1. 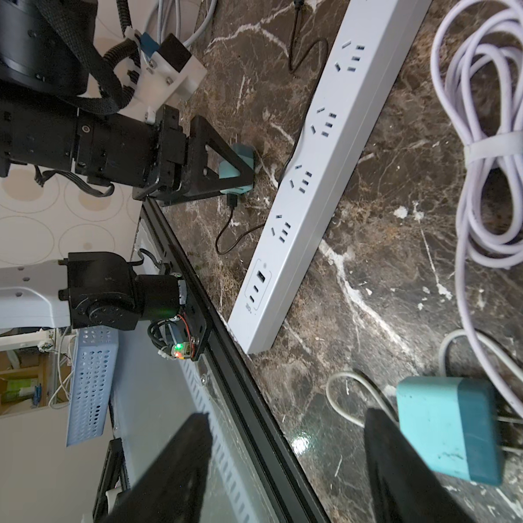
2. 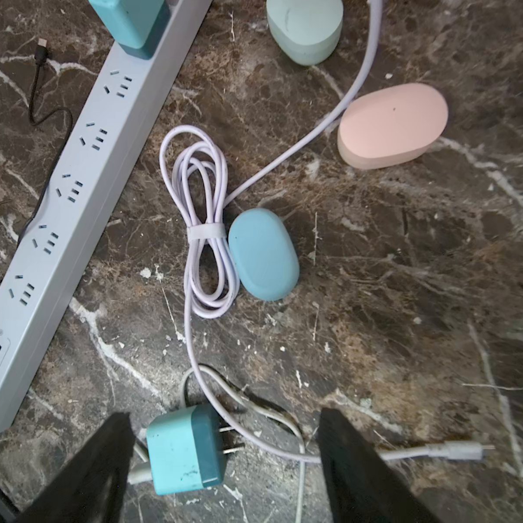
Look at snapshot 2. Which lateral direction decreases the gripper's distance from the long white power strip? left
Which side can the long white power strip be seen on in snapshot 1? right
